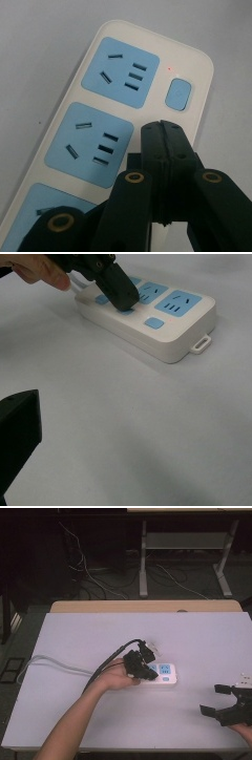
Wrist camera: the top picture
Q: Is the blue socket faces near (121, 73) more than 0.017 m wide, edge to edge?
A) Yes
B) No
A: A
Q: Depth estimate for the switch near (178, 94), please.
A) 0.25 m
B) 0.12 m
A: B
